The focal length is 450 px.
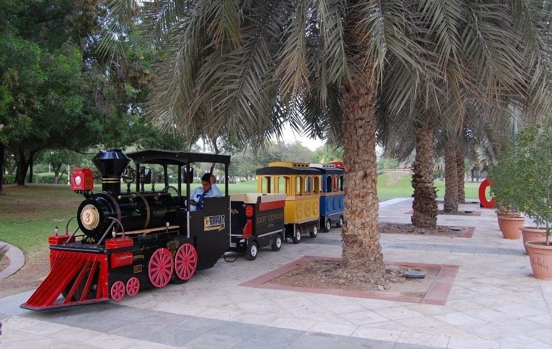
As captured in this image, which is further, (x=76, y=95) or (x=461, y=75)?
(x=76, y=95)

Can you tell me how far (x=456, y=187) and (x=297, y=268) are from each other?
14.2 meters

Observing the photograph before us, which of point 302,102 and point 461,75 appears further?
point 302,102

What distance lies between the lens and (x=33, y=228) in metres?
12.7

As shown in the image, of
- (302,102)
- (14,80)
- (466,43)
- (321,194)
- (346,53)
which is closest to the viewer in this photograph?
(466,43)

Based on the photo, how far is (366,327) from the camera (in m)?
5.27

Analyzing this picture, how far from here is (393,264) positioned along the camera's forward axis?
8969 mm

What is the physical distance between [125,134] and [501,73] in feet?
47.8

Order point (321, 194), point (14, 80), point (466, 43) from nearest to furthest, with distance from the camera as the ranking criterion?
1. point (466, 43)
2. point (14, 80)
3. point (321, 194)

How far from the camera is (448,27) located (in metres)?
6.00

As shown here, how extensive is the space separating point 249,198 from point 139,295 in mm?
3977

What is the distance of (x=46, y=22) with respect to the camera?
15.3m

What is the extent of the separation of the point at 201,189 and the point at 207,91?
231 centimetres

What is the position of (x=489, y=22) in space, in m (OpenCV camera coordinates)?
(3.27, -2.33, 6.91)

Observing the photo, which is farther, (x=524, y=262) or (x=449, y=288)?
(x=524, y=262)

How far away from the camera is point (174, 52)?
7.52 metres

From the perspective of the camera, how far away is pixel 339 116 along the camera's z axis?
9.72 m

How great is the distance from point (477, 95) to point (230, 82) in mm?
3709

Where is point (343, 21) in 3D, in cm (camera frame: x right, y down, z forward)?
(109, -248, 733)

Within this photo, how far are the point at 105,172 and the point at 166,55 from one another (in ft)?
8.67

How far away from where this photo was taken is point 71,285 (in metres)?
6.43

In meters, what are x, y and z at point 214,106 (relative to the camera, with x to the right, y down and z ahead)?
(-0.90, -1.00, 6.65)

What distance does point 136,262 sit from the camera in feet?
21.9
